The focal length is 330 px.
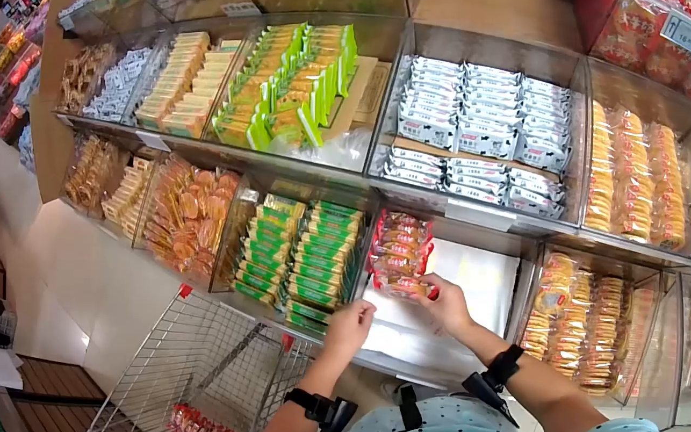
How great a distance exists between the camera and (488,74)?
0.491m

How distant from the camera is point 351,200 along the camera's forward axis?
68.8 cm

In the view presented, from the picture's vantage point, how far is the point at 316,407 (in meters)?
0.366

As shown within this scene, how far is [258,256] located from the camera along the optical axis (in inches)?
27.24

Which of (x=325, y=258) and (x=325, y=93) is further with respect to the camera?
(x=325, y=258)

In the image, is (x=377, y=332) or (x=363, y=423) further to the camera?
(x=377, y=332)

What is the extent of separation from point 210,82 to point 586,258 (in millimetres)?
884

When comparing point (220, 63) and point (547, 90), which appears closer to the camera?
point (547, 90)

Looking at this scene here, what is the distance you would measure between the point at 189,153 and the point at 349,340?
1.951 feet

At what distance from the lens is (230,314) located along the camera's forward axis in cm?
97.7

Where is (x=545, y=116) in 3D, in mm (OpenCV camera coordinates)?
(326, -159, 451)

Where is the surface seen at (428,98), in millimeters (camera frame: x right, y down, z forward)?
(134, -188, 496)

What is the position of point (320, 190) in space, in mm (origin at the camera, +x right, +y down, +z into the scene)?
(-54, -54, 711)

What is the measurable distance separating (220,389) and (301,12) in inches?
42.41

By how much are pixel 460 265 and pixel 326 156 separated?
13.06 inches

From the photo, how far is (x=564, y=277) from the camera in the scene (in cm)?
50.9

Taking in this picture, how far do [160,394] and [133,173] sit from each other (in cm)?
70.6

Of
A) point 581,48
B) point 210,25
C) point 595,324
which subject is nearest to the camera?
point 581,48

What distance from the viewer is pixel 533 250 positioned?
0.528 meters

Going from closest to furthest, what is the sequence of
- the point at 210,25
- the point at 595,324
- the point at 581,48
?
the point at 581,48 < the point at 595,324 < the point at 210,25

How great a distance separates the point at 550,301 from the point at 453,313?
23.0 centimetres

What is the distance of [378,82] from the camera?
552 mm

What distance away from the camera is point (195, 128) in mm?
545
